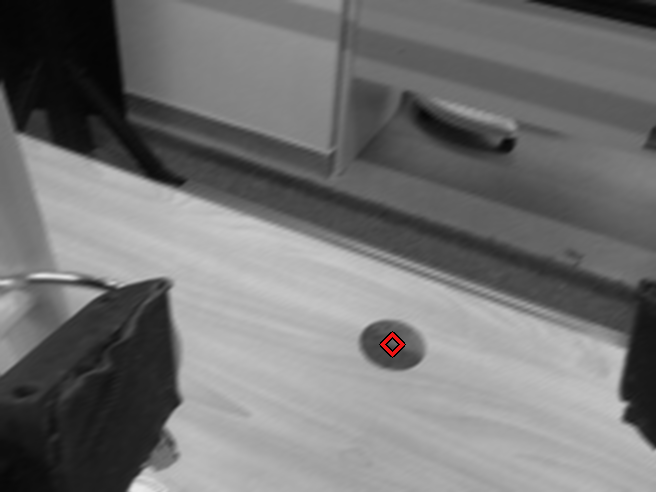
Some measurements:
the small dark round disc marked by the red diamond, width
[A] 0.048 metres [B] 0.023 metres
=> A
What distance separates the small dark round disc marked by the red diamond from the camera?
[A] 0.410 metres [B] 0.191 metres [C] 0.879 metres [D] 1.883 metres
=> A
